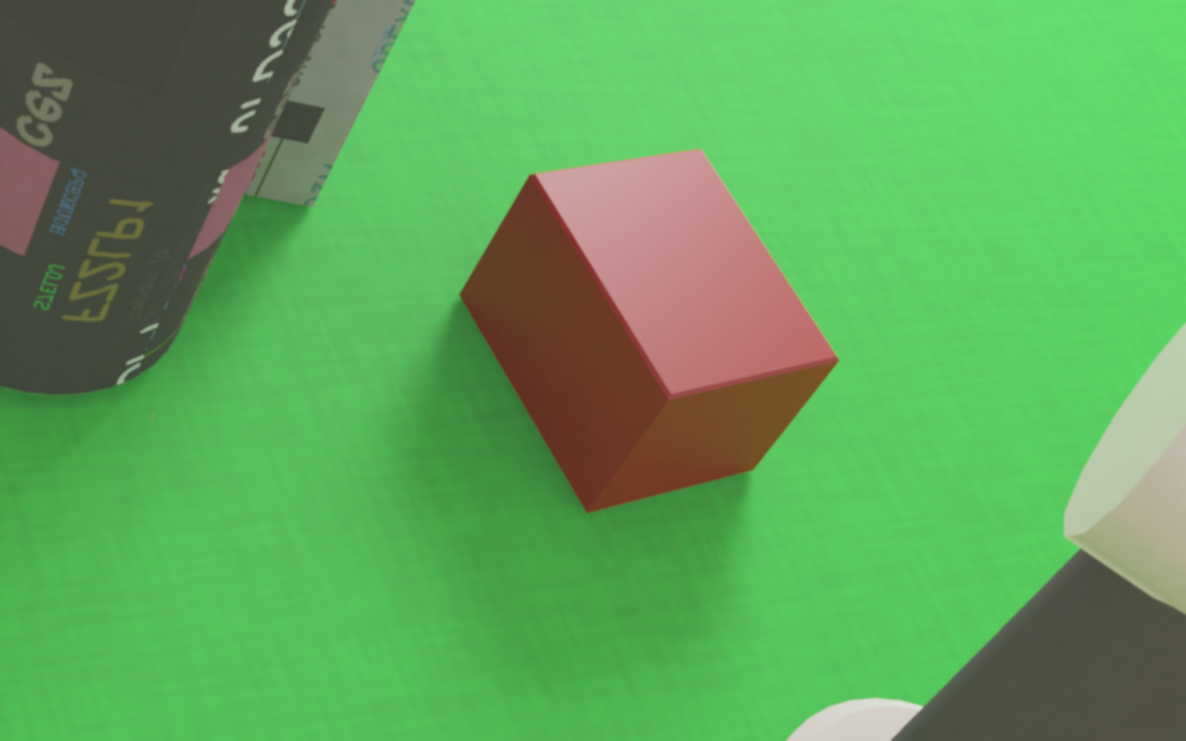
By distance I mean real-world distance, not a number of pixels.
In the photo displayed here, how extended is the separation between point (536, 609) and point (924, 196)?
0.196m

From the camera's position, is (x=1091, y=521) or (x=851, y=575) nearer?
(x=1091, y=521)

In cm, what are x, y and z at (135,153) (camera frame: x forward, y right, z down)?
(42.9, -8.1, -3.8)

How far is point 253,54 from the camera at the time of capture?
418 millimetres

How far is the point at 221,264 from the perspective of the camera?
1.726 feet

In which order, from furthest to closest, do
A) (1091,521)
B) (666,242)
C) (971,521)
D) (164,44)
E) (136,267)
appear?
1. (971,521)
2. (666,242)
3. (136,267)
4. (164,44)
5. (1091,521)

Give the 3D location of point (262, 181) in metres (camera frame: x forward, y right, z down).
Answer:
(0.538, -0.073, -0.042)

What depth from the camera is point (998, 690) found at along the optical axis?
0.417 meters

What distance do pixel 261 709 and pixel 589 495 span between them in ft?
0.312

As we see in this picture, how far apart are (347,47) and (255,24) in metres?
0.098

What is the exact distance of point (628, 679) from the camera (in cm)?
50.2

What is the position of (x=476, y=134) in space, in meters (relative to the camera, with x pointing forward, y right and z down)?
(0.586, -0.028, -0.057)

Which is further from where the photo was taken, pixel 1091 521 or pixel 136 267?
pixel 136 267

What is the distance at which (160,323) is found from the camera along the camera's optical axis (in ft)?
1.572

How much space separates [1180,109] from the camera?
720 mm

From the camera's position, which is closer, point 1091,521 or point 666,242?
point 1091,521

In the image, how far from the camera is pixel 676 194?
1.754ft

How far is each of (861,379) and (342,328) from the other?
0.134 meters

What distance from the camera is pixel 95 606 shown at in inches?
18.11

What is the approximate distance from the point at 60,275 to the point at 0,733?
85mm

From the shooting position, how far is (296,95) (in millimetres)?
518

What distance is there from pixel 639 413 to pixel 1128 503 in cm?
15.8

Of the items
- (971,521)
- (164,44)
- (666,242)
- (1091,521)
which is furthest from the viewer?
(971,521)
